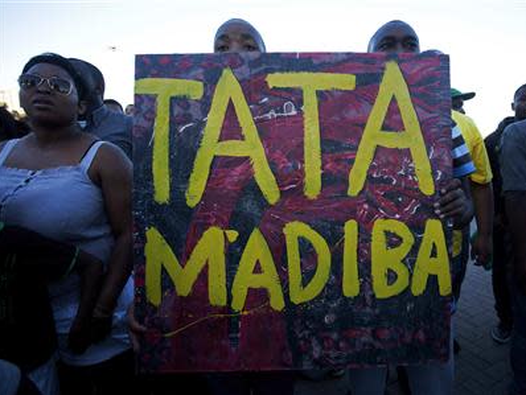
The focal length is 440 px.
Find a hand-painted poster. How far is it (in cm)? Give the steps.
Position in the image: (290, 209)
Endpoints: (224, 370), (356, 56)
Apparent size = √((356 - 224)² + (370 - 56)²) = 341 px
True size ≈ 91.6 cm
Distance = focal length × true size / apparent size = 440 × 91.6 / 341 = 118.2 cm
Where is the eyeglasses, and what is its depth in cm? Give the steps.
Position in the image: (50, 82)
Endpoints: (19, 79), (72, 87)
Apparent size = √((72 - 19)² + (87 - 79)²) = 54 px
True size ≈ 15.6 cm
Distance = focal length × true size / apparent size = 440 × 15.6 / 54 = 127.1 cm
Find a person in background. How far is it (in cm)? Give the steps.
Position in the image: (501, 239)
Endpoints: (496, 340), (517, 89)
Apparent size = √((517 - 496)² + (340 - 89)²) = 252 px
True size ≈ 149.3 cm
Distance = focal length × true size / apparent size = 440 × 149.3 / 252 = 260.7 cm
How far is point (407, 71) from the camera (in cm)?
118.1
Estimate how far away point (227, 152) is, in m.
1.16
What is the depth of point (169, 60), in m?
1.15
